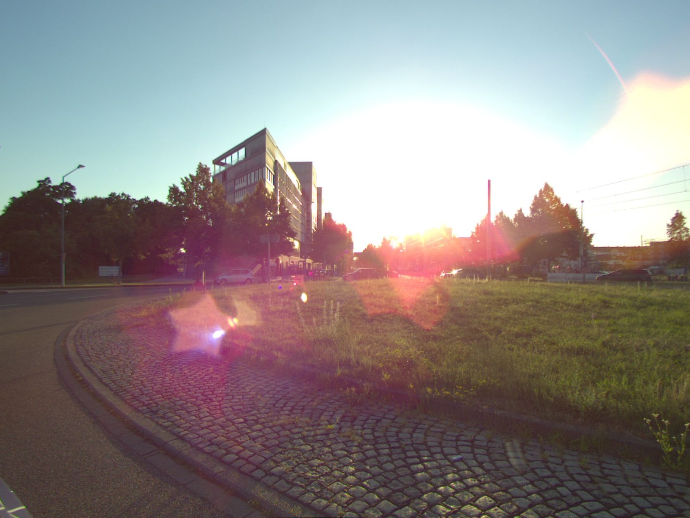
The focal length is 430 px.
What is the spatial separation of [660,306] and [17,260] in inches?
2371

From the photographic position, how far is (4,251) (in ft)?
156

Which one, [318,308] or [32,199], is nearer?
[318,308]

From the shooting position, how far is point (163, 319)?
33.6ft

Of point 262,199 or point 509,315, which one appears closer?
point 509,315

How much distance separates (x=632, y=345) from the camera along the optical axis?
6.26 metres

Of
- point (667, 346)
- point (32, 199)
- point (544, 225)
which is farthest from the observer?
point (544, 225)

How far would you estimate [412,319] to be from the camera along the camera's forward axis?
368 inches

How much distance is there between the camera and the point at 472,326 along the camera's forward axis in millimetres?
8372

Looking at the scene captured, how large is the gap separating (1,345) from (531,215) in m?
75.1

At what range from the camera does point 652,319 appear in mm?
8836

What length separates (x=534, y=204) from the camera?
71.4 metres

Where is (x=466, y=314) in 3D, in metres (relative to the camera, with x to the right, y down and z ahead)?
(2.77, 1.24, 10.04)

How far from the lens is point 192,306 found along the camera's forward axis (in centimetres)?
1278

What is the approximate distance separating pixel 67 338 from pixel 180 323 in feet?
7.16

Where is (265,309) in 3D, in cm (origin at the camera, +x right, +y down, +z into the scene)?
(-217, 133, 1154)

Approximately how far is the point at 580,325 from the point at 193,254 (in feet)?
154

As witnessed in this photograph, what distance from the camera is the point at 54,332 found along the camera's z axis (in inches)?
375

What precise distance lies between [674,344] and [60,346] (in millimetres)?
9912

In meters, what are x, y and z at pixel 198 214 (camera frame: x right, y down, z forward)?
(-15.75, -4.66, 45.44)

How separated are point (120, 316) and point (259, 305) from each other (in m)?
3.94

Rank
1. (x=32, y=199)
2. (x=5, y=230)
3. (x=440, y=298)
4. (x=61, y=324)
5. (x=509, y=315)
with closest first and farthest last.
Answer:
(x=509, y=315) < (x=61, y=324) < (x=440, y=298) < (x=5, y=230) < (x=32, y=199)

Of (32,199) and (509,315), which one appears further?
(32,199)
